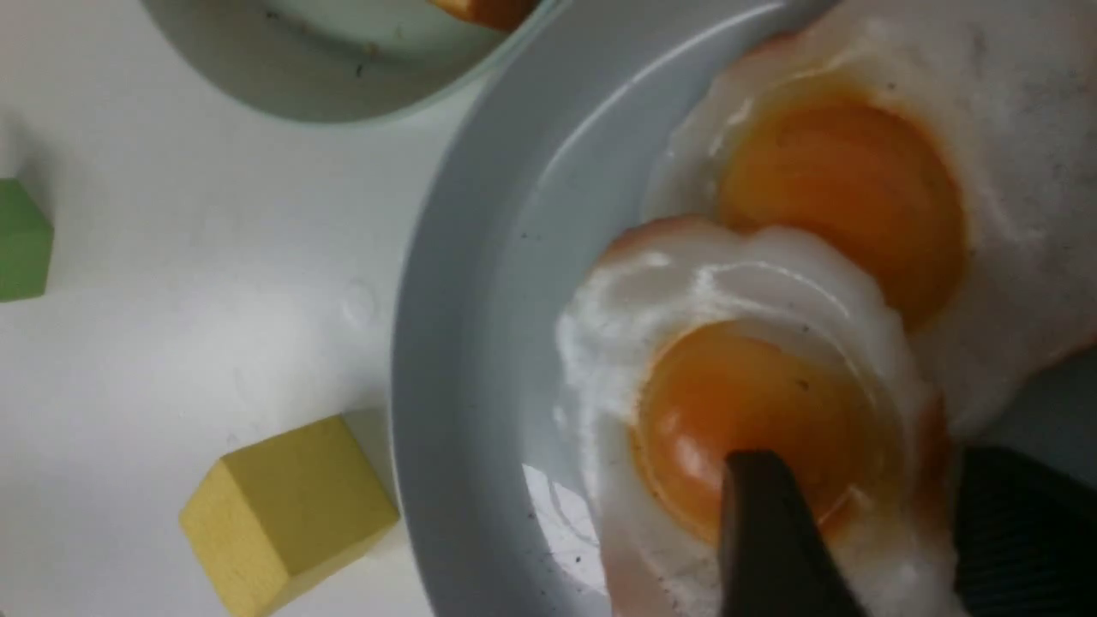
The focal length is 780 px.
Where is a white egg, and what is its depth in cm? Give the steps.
Position in the image: (687, 281)
Endpoints: (567, 432), (939, 407)
Size in pixels = √((939 − 567)² + (432 − 407)²) = 373 px
Actual size ≈ 6.2 cm
Depth = focal length × actual size ÷ size in pixels = 780 × 6.2 ÷ 373 = 13.0 cm
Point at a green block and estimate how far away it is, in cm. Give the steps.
Position in the image: (24, 225)
Endpoints: (26, 193), (26, 298)
Size in pixels = 298 − 193 = 105 px
Actual size ≈ 4.1 cm
Depth = focal length × actual size ÷ size in pixels = 780 × 4.1 ÷ 105 = 30.5 cm
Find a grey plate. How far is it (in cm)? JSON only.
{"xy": [542, 178], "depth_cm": 15.6}
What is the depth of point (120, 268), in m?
0.271
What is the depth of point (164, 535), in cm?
29.0
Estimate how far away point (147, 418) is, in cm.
28.0
